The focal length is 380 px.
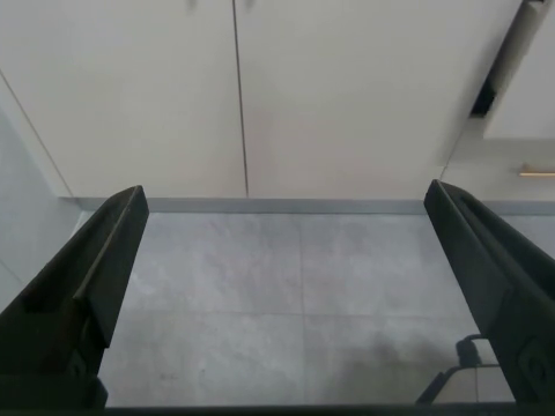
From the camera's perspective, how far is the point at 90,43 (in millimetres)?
589

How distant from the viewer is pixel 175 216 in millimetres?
988

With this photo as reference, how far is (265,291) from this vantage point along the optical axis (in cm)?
85.3

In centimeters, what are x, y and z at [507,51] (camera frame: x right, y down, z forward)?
(37.9, -25.9, 63.1)

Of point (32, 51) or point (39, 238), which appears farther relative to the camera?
point (39, 238)

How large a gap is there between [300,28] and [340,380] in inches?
24.97

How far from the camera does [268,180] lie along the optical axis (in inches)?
33.23

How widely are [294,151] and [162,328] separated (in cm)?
46.6

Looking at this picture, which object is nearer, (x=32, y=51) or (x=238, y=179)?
(x=32, y=51)

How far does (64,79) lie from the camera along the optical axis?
2.076 feet

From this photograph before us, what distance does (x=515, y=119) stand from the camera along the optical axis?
709 mm

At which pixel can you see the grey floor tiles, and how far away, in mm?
(273,302), 835 mm

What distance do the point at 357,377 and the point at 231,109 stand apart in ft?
1.857

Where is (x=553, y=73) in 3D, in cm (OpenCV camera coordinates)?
(45.2, -22.1, 62.9)

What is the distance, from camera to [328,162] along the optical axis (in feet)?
2.640

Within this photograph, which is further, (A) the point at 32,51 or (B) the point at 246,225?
(B) the point at 246,225

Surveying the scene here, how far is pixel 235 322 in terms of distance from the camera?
80.0 centimetres

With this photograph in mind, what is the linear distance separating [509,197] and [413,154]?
0.947ft
